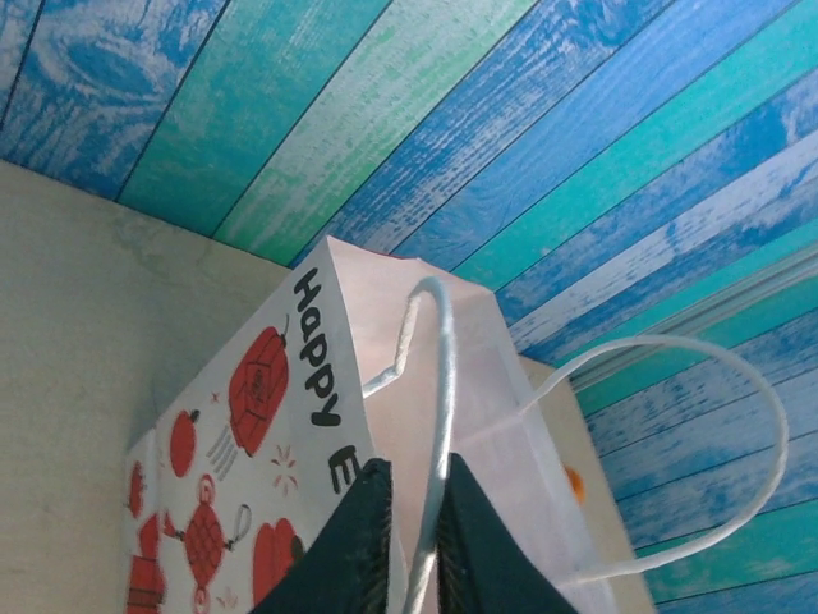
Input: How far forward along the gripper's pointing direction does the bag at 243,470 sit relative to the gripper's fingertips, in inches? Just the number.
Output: 3.8
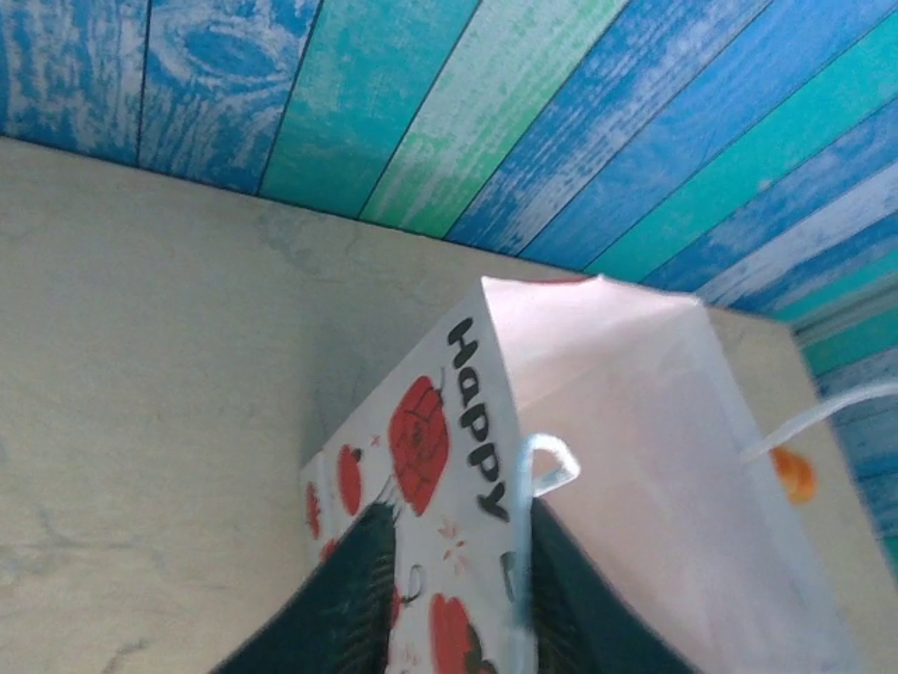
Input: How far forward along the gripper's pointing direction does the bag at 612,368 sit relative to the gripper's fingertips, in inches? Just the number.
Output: 6.6
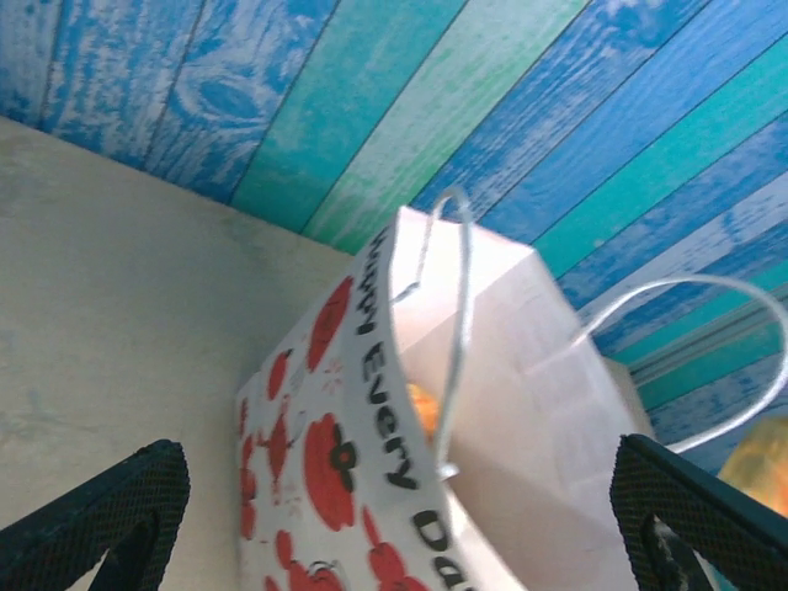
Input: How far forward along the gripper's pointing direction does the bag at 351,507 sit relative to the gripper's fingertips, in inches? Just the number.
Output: 3.2
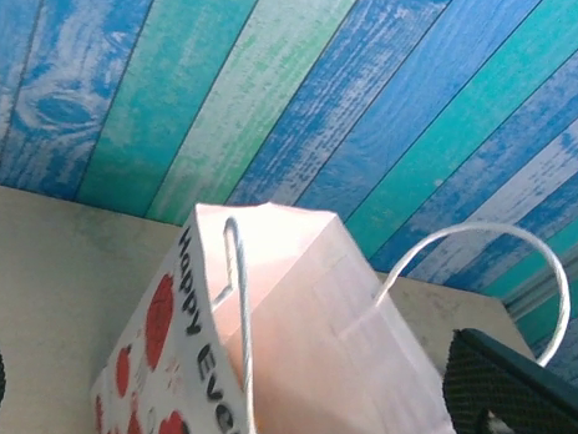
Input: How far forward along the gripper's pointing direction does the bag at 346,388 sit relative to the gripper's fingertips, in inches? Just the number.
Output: 6.1
